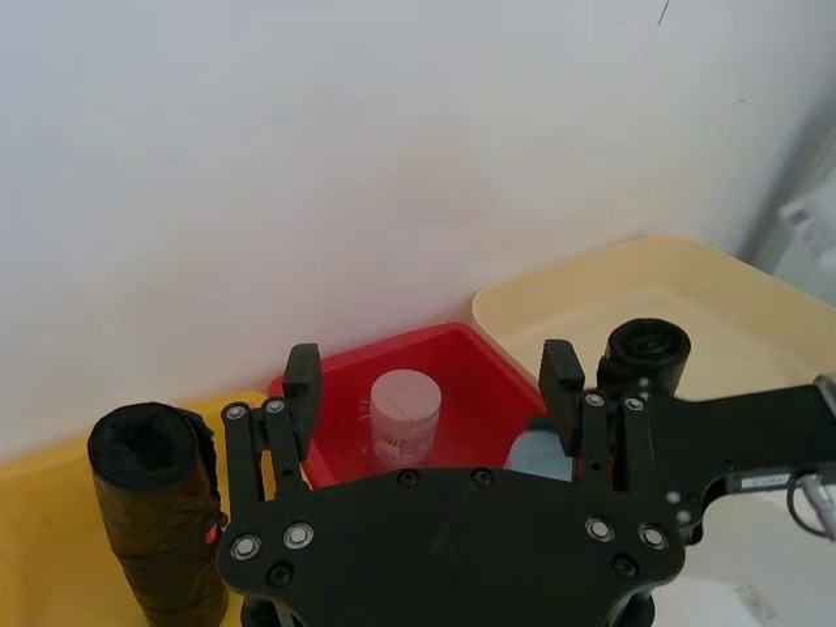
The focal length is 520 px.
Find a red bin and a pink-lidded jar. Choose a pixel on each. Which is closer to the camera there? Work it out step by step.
Red bin: pixel (450, 353), depth ~ 47.2 cm
Pink-lidded jar: pixel (401, 414), depth ~ 35.9 cm
Compare the depths: 35.9 < 47.2
Closer: pink-lidded jar
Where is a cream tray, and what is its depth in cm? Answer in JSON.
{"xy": [679, 282], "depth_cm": 67.8}
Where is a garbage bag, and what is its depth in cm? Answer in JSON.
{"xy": [158, 523], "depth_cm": 21.9}
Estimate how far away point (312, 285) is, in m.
0.372
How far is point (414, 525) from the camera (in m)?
0.104
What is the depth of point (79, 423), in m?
0.327
